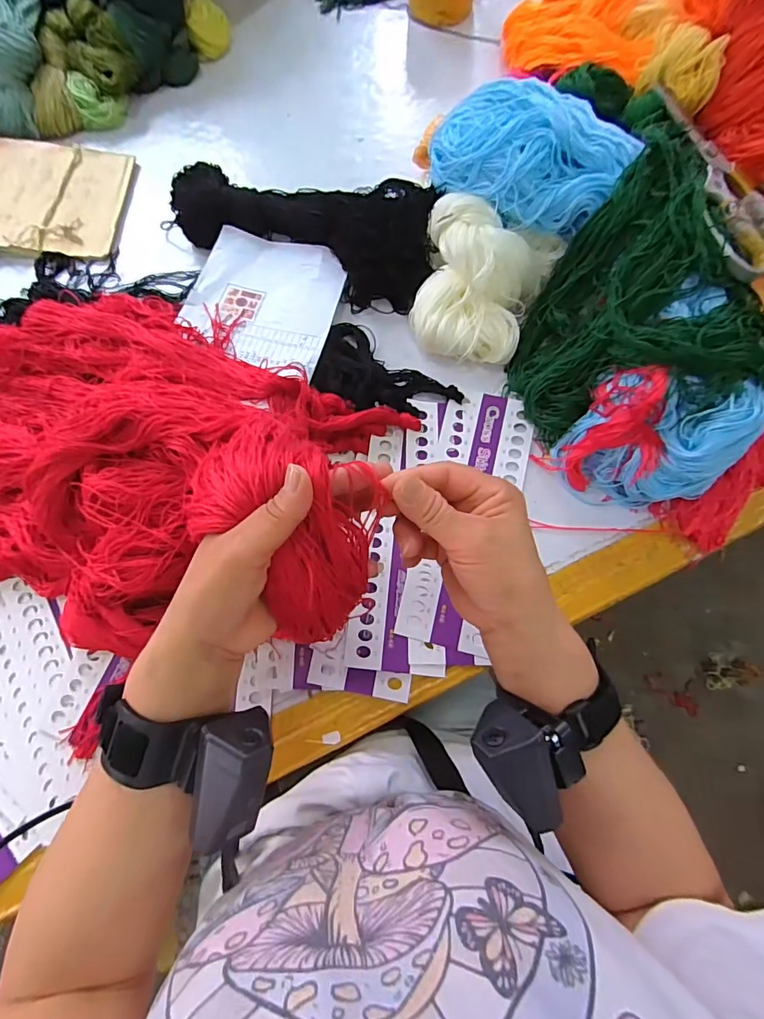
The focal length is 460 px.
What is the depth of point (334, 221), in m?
0.45
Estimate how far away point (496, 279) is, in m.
0.41
